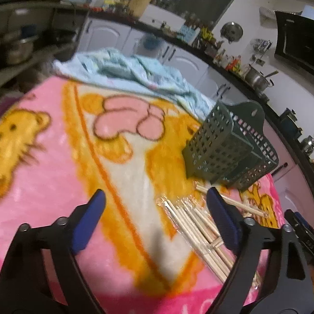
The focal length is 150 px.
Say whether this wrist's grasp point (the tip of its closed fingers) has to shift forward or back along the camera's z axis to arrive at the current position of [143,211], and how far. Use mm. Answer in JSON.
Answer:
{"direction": "forward", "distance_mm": 44}

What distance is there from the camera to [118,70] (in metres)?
0.337

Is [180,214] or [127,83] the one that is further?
[127,83]

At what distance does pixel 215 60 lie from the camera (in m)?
1.473

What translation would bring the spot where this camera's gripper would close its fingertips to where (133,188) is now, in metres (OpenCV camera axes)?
(-0.027, 0.009, 0.058)

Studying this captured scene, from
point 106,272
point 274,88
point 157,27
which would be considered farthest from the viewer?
point 157,27

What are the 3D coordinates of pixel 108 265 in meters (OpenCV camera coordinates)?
(-0.048, 0.110, 0.115)

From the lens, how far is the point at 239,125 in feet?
0.837

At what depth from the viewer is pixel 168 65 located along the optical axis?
1206 millimetres

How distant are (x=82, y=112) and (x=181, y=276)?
0.288m

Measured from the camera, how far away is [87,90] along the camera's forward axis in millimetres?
271

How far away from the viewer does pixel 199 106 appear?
1.387 feet

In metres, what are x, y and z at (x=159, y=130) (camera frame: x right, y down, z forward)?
(0.005, -0.053, 0.293)

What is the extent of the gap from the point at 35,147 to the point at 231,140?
0.268 metres

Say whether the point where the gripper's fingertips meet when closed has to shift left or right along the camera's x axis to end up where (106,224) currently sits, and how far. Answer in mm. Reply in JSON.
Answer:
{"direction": "left", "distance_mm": 51}

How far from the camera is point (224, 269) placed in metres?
0.158

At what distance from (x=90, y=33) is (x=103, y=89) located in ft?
3.911

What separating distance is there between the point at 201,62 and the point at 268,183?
1267 mm

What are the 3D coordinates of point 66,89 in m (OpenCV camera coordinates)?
(-0.185, -0.137, 0.242)

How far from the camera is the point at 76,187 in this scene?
15.2 cm

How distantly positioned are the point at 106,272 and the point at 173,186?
154mm

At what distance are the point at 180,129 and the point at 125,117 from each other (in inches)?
5.09

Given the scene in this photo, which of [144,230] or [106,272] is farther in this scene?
[144,230]

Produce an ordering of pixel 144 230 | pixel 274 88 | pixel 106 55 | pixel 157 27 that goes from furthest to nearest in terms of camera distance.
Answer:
pixel 157 27
pixel 274 88
pixel 106 55
pixel 144 230

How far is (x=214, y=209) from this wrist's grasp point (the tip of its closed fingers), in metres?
0.056

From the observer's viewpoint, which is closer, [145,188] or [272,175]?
[145,188]

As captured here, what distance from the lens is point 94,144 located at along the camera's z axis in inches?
7.92
